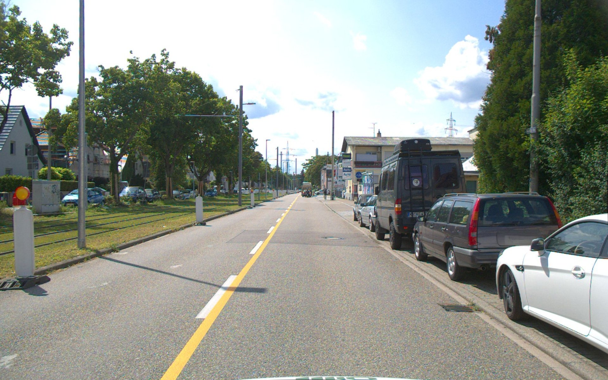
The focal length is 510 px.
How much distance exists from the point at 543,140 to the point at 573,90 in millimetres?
2301

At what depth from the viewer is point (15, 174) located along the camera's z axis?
50.4 metres

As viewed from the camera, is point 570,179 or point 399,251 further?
point 570,179

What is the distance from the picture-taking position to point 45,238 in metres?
14.6

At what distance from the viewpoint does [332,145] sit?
73.9 metres

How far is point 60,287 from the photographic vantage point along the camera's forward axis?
7651 millimetres

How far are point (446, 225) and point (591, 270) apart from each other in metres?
4.72

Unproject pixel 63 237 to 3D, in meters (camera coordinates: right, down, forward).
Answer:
(-7.46, 1.47, 15.55)

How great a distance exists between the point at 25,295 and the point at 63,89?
23.3 meters

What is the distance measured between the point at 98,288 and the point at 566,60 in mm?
16852

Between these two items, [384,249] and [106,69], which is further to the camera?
[106,69]

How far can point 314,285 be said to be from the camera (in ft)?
26.1

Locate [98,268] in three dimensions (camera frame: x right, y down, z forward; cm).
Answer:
(-400, 146, 969)

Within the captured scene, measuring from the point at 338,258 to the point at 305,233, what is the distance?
5971 mm

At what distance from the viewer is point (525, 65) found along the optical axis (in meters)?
21.8

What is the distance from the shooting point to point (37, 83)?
26.6m

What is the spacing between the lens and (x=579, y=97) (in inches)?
689

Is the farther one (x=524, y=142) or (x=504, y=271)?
(x=524, y=142)

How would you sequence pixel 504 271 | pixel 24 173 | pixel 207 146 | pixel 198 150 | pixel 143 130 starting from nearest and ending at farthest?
pixel 504 271
pixel 143 130
pixel 24 173
pixel 198 150
pixel 207 146

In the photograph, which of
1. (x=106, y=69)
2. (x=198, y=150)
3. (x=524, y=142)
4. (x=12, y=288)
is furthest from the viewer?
(x=198, y=150)

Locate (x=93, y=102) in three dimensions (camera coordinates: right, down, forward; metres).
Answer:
(-15.61, -5.85, 37.10)

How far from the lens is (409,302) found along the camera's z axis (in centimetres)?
693

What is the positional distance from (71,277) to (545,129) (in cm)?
1596
